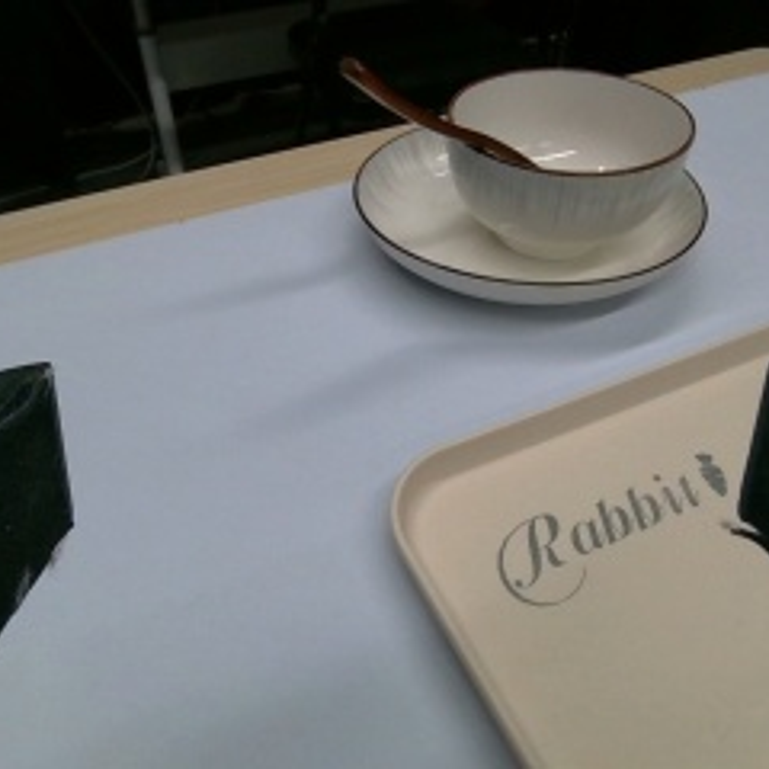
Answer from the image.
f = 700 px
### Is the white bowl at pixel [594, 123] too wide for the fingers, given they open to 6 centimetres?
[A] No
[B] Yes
[B]

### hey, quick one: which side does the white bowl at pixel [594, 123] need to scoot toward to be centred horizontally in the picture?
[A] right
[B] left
[B]

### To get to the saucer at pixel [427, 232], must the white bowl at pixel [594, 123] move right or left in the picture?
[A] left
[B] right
[A]

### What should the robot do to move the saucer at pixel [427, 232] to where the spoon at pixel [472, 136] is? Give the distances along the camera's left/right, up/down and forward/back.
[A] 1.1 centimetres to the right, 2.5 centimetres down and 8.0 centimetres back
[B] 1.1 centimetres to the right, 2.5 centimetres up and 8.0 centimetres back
[B]

